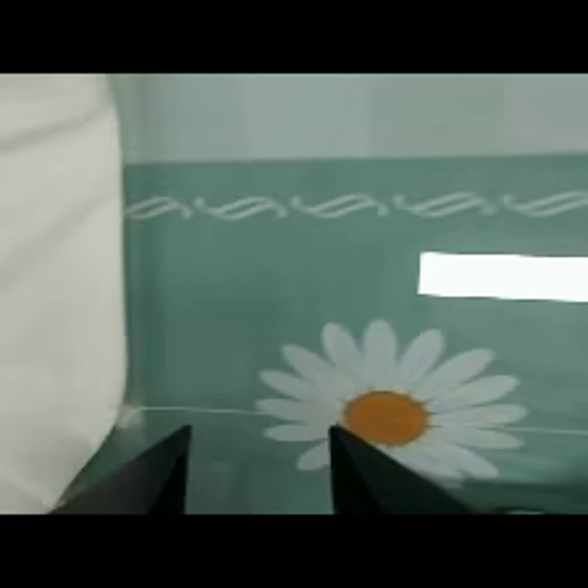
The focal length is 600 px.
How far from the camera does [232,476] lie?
0.342 meters

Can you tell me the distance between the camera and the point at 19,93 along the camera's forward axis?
204 millimetres

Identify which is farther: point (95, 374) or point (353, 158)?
point (95, 374)

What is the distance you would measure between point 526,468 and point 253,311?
0.162 m

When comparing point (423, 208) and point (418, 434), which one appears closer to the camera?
point (423, 208)

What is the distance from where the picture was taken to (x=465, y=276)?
0.773ft

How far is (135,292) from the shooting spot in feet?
0.860

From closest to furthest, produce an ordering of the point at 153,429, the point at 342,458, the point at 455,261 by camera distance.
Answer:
the point at 342,458 < the point at 455,261 < the point at 153,429

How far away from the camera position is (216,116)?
0.204 meters

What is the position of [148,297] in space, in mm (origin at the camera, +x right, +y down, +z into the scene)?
(-47, -13, 263)

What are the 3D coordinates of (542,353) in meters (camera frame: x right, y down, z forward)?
(0.121, 0.011, 0.255)

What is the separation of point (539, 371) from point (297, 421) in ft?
0.375

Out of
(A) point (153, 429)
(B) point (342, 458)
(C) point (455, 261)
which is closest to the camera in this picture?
(B) point (342, 458)

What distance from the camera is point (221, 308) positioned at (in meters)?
0.263

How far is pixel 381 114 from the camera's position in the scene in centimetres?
19.7

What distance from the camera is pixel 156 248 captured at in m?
0.245

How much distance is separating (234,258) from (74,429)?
0.151 m

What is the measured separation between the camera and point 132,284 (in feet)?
0.852

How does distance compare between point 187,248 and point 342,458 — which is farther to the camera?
point 187,248

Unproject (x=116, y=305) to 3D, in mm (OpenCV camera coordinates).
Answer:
(-61, -9, 266)

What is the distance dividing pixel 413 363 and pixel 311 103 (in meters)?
0.127

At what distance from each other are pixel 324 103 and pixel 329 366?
12.2cm
